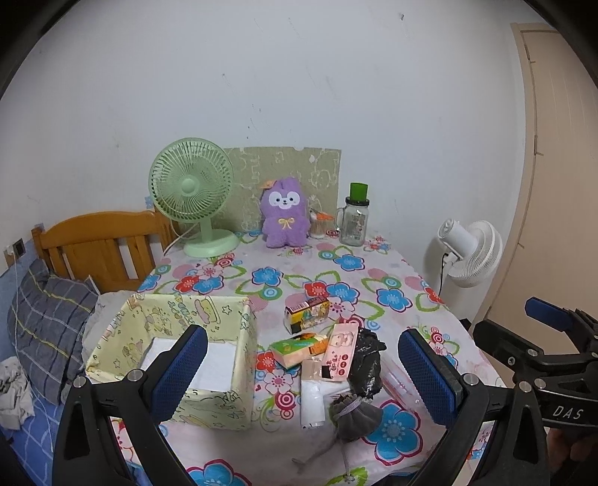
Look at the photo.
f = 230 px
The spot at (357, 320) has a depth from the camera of 15.9 in.
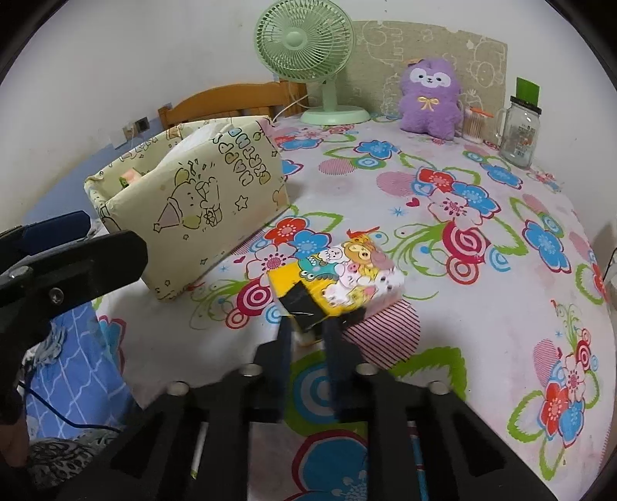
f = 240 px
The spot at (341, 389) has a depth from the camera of 2.8 in.
